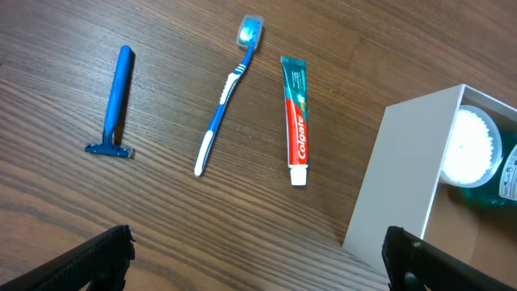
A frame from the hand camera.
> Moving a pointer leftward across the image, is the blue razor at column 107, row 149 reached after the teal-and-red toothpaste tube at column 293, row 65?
yes
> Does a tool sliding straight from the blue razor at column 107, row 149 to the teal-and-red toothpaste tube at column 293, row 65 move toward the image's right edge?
yes
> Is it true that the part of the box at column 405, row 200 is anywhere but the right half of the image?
no
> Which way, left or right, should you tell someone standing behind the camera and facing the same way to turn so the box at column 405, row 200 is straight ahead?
right
